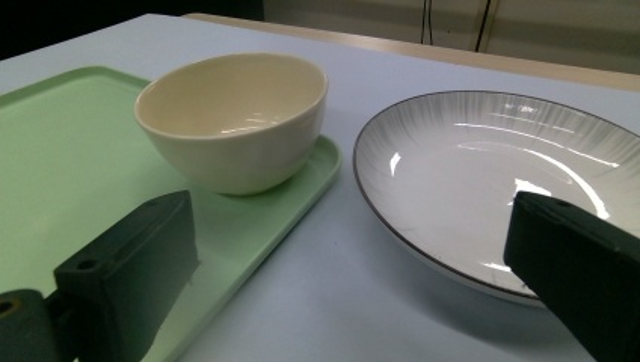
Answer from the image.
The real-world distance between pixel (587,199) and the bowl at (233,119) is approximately 0.255m.
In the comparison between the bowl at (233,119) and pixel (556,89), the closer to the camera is the bowl at (233,119).
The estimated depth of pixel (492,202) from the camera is 0.208m.
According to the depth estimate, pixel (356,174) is 0.188m from the camera.
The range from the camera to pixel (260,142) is 0.173m.
